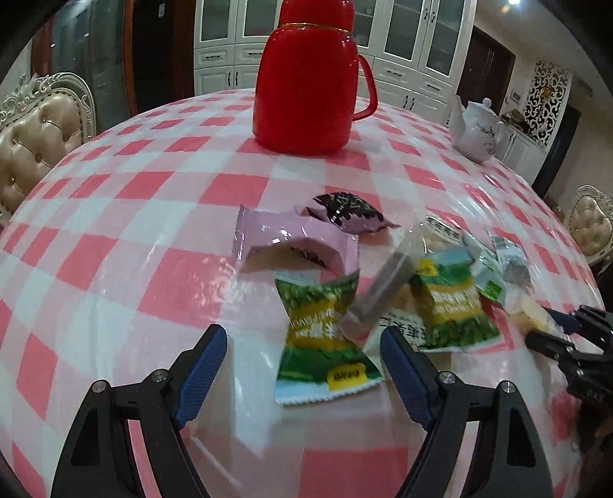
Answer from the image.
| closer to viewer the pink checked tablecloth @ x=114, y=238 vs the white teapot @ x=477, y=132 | the pink checked tablecloth |
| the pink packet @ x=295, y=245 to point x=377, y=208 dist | 10.8 centimeters |
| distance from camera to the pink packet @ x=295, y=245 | 14.8 centimeters |
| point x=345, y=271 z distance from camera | 15.0 centimeters |
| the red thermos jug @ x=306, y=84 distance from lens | 20.6 centimeters |
